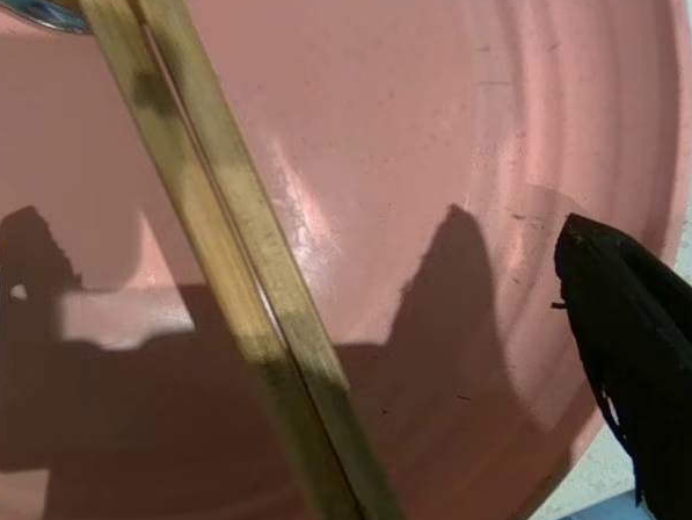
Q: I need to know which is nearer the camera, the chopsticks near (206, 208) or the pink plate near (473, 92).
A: the chopsticks
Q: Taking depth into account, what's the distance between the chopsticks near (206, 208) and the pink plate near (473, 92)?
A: 3 inches
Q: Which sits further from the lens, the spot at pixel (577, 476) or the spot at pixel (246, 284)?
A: the spot at pixel (577, 476)
